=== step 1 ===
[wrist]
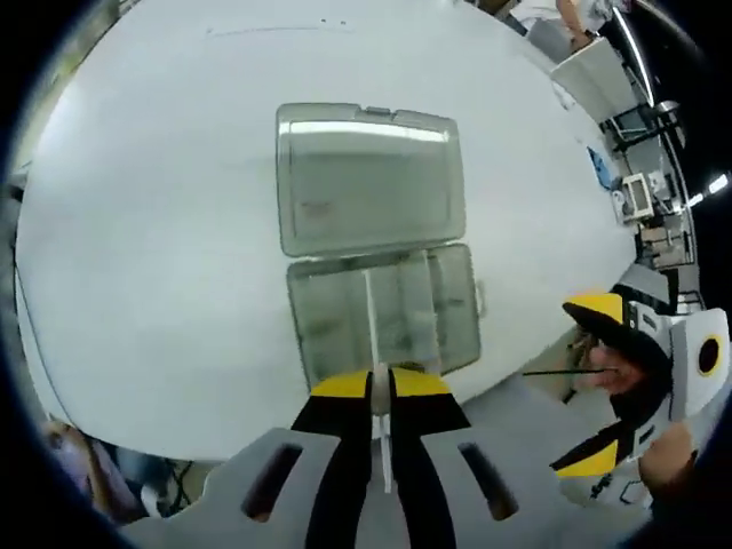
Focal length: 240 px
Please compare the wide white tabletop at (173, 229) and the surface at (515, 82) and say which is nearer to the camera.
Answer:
the wide white tabletop at (173, 229)
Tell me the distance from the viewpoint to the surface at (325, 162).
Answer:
0.172 m
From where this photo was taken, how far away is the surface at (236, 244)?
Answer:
0.192 m
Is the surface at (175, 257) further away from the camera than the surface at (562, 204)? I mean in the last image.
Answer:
no
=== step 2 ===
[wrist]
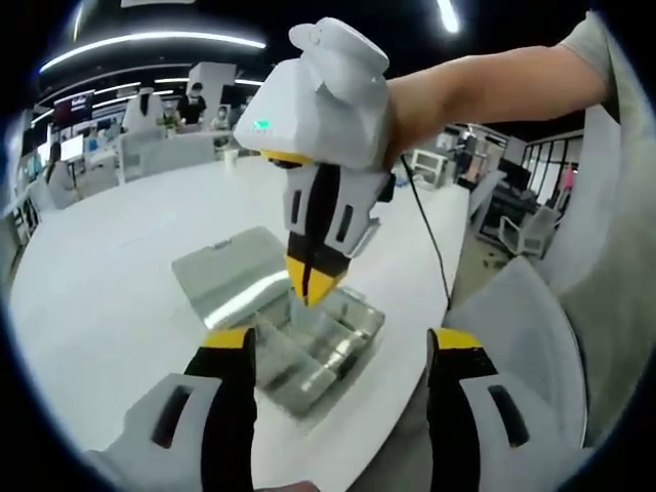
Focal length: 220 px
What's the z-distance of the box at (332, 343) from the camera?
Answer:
0.254 m
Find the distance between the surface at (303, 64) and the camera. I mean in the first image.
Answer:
0.226 m
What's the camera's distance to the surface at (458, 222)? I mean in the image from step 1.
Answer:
0.221 m
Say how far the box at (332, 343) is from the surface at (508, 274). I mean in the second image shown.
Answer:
0.261 m
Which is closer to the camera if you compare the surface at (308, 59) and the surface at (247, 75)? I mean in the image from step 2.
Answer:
the surface at (308, 59)
